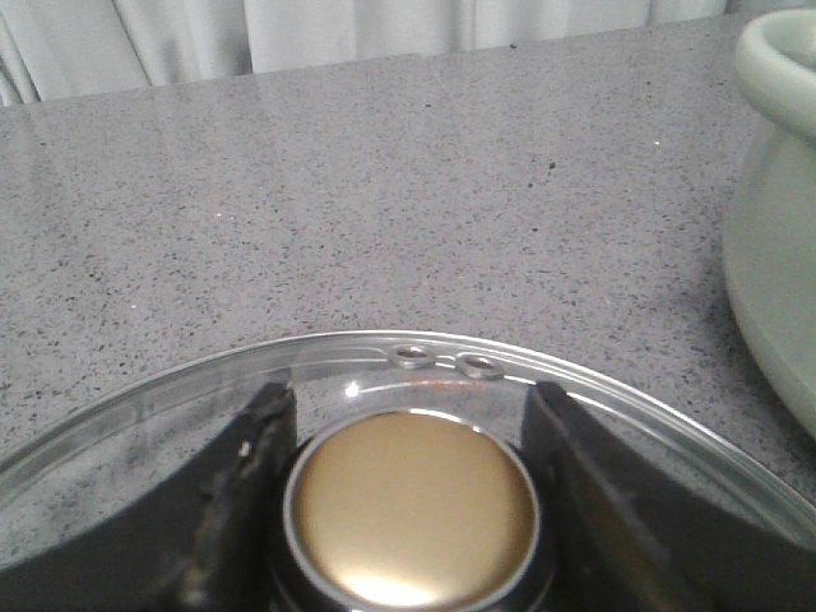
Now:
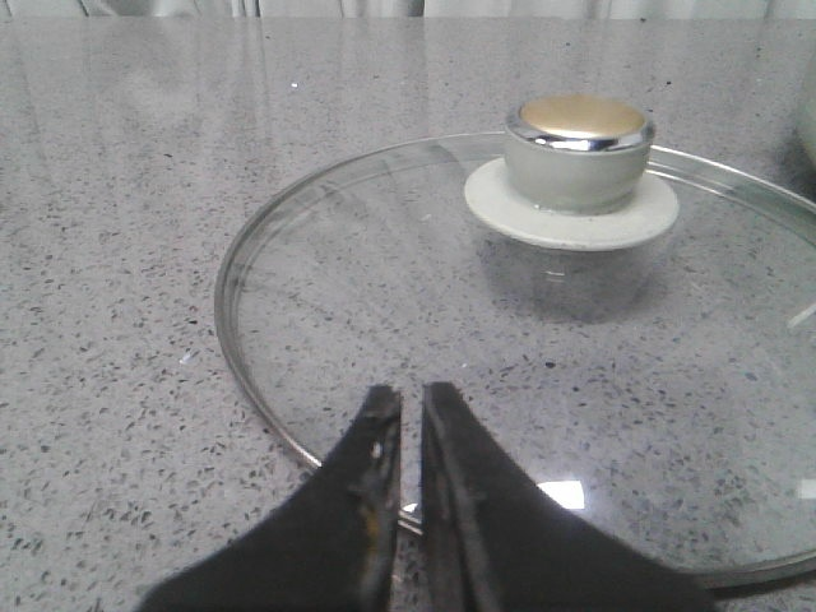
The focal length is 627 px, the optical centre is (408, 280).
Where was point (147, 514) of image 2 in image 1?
out of view
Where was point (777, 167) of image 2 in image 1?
[704, 329]
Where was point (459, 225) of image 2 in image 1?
hidden
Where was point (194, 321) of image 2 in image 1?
out of view
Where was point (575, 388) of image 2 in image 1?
out of view
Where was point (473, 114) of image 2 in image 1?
[312, 269]
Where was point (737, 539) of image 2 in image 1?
out of view
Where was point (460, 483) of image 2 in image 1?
on the gripper
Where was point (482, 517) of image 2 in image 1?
on the gripper
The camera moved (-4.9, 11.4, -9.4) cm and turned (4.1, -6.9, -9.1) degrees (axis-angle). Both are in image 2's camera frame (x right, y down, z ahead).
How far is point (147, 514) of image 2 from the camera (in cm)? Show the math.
Same point in image 1: out of view, so can't triangulate
Depth by eye: about 15.2 cm
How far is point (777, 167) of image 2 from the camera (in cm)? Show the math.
Same point in image 1: (704, 329)
Lens distortion: small
Without the rotation = (704, 329) rotated by (-4.1, 6.9, 9.1) degrees = (790, 436)
Shift in y = 436 - 167 = 269 px
Pixels from centre = 436 - 280 = 156 px
Depth = (focal length * move down - pixels from centre * move ahead) / shift = (627 * 11.4 - 156 * (-9.4)) / 269 = (7147.8 - (-1466.4)) / 269 = 8614.2 / 269 = 32.0 cm
